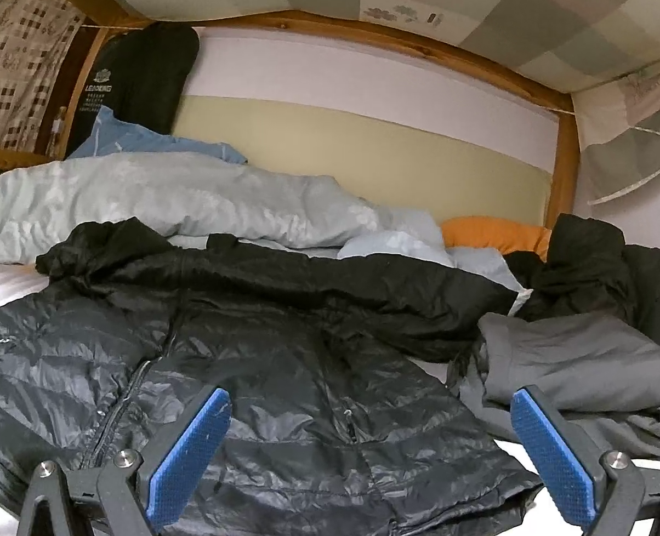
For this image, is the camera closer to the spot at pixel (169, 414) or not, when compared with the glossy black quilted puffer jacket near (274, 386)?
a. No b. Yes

b

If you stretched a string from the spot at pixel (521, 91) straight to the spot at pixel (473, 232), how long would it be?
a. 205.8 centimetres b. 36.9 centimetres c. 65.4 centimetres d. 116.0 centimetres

c

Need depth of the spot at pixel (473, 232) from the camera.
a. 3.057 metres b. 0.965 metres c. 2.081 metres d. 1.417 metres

b

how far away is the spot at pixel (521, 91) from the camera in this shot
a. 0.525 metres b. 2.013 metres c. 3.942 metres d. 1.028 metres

d

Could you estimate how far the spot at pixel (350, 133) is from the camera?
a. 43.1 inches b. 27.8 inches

a

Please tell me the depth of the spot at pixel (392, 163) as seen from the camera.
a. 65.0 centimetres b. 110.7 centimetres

b

